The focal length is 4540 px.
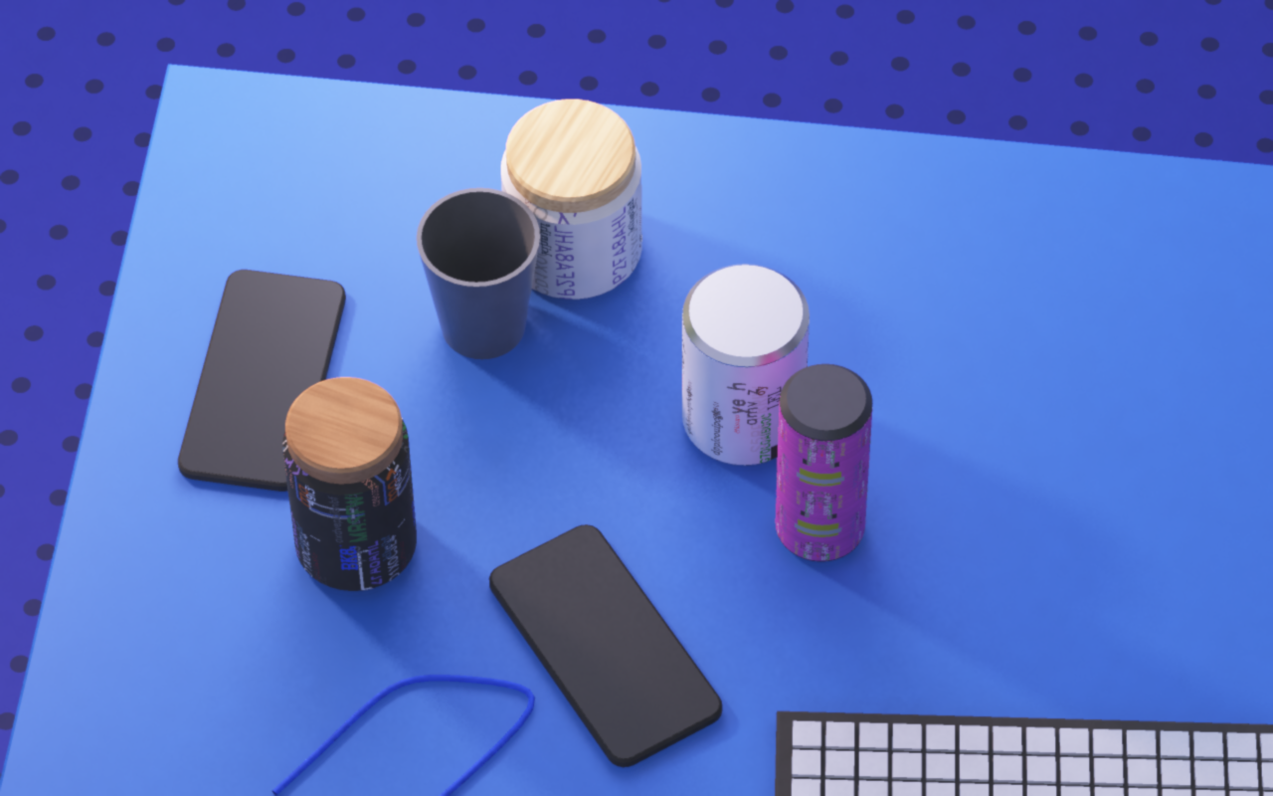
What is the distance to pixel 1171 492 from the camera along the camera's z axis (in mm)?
2696

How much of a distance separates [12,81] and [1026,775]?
1472mm

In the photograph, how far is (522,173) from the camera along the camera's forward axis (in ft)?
8.888

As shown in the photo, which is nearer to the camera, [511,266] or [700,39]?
[511,266]

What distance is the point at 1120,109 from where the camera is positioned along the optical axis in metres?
3.725

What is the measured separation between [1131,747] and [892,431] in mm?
264

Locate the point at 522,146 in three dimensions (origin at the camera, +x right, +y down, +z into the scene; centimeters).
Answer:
(-6.8, -15.1, 272.1)

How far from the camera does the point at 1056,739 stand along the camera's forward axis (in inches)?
101.67

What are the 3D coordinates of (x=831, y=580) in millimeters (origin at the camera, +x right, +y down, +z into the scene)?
(115, 107, 2662)

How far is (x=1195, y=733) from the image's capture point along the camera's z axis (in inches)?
101.60

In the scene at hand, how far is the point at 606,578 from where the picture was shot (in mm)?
2654

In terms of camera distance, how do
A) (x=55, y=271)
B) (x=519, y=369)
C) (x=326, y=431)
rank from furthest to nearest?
(x=55, y=271) → (x=519, y=369) → (x=326, y=431)

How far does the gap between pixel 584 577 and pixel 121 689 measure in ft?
0.906

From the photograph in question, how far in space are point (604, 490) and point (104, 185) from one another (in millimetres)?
1094

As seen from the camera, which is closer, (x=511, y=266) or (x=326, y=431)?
(x=326, y=431)

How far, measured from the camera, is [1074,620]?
2645 mm

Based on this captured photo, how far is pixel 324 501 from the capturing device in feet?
8.463
